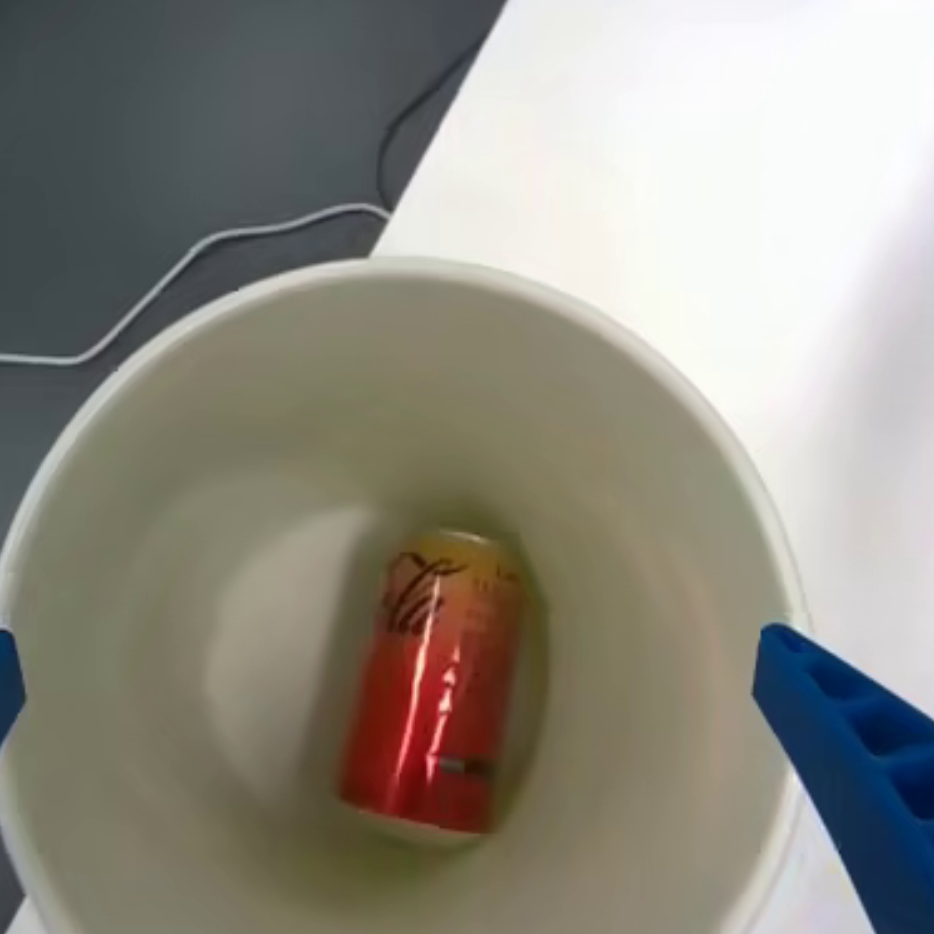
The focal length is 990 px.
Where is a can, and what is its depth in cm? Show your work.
Location: (445, 676)
Edges: (409, 826), (463, 532)
Size in the image = √((463 - 409)² + (826 - 532)²) = 299 px
True size ≈ 11.2 cm
Depth = focal length × true size / size in the image = 990 × 11.2 / 299 = 37.1 cm
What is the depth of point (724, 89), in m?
0.598
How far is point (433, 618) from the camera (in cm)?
38.6
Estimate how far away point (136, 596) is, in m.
0.328
